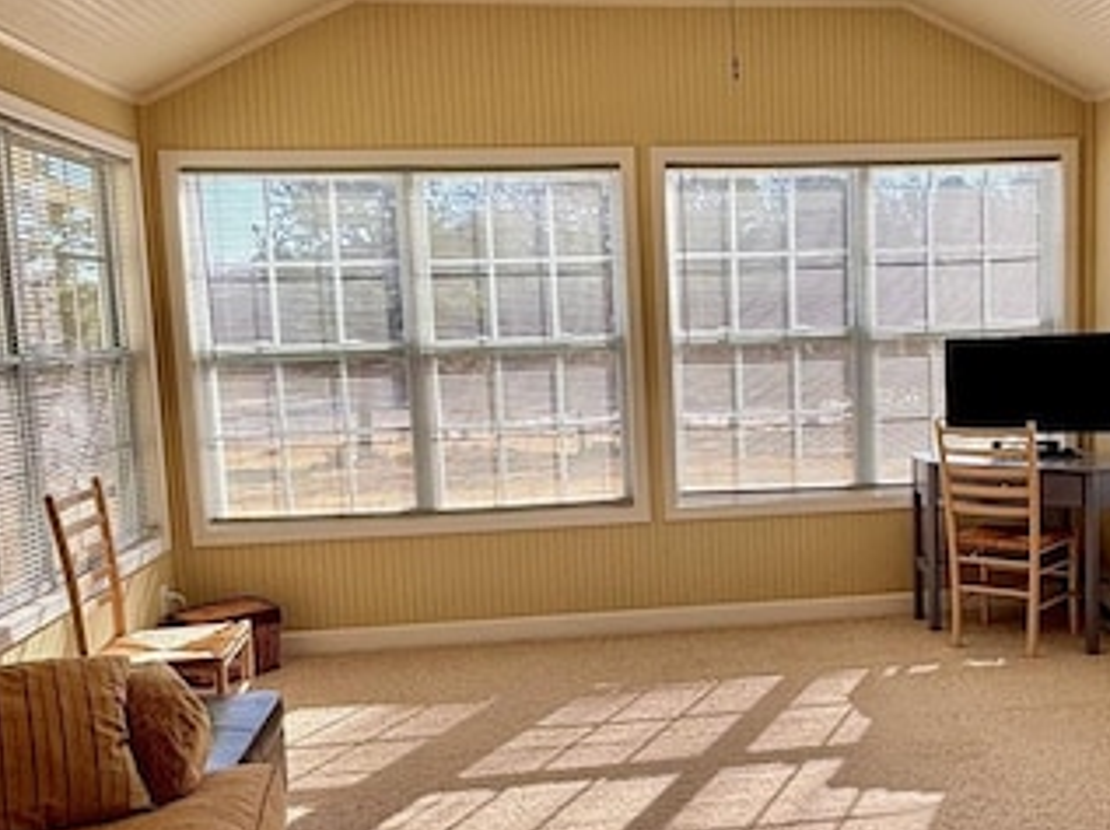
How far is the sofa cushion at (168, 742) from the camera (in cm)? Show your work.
Opposite edges: (153, 662), (169, 803)
True size ≈ 29.9 cm
Apparent size = sqrt((169 - 153)^2 + (803 - 662)^2) = 142 px
Focal length ≈ 1220 px
Depth = focal length * true size / apparent size = 1220 * 29.9 / 142 = 256.9 cm
